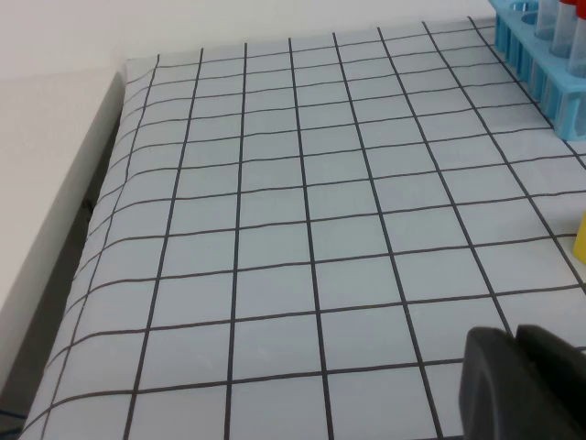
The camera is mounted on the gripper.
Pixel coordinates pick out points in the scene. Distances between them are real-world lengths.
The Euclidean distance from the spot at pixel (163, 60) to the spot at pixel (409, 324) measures 43 centimeters.
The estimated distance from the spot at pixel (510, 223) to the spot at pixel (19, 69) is 56 centimeters.
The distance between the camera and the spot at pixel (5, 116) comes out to 57 centimeters.
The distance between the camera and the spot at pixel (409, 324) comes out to 29 centimeters.
